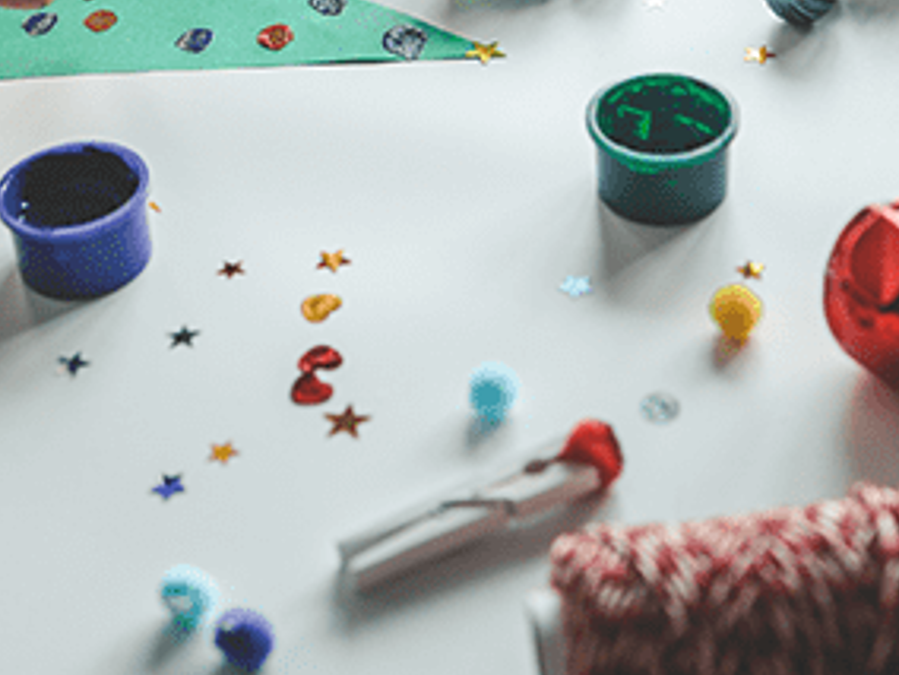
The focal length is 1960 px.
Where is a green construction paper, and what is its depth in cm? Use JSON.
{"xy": [150, 23], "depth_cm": 67.6}
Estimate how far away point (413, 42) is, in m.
0.656
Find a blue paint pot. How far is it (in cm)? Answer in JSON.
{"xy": [77, 217], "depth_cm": 58.1}
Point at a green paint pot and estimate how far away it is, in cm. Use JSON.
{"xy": [663, 147], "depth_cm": 59.7}
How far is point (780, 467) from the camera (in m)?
0.510
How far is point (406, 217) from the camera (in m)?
0.587
